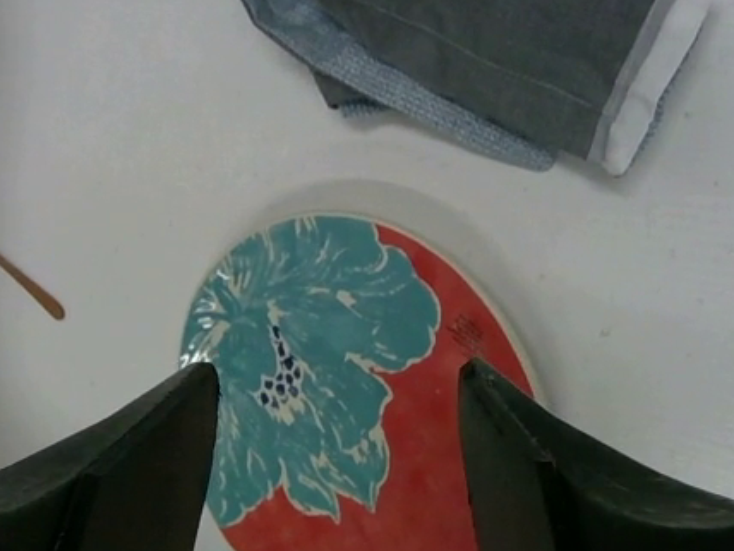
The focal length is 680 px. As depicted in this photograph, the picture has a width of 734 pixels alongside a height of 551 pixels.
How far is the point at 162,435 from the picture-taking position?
0.349 feet

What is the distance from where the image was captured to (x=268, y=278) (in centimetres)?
35.2

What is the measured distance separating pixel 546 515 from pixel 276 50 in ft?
1.024

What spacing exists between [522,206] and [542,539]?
223 millimetres

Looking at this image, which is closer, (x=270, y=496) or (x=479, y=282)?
(x=479, y=282)

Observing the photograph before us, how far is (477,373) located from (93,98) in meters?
0.375

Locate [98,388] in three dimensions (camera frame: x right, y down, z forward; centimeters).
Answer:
(-18.7, 7.9, 46.7)

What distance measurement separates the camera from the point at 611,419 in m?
0.283

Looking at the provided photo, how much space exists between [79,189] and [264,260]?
179 millimetres

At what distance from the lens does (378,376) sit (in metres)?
0.330

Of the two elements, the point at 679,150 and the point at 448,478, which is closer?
the point at 679,150

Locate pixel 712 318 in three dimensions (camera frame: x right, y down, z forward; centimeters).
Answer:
(13.0, 1.6, 25.5)

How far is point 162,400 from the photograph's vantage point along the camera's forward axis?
116mm

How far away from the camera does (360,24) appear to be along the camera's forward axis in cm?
30.0

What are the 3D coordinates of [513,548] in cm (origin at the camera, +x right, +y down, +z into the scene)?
(2.1, 3.9, 9.5)

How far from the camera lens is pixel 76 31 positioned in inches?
16.87

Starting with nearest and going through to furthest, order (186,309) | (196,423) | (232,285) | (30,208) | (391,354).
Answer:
(196,423) → (391,354) → (232,285) → (186,309) → (30,208)

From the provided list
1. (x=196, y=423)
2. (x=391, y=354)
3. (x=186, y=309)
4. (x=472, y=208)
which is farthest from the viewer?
(x=186, y=309)

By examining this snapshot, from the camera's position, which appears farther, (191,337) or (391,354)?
(191,337)

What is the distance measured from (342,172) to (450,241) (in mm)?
66

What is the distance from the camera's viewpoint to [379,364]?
1.080 ft

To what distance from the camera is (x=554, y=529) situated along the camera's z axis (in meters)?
0.074

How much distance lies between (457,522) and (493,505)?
21.9cm
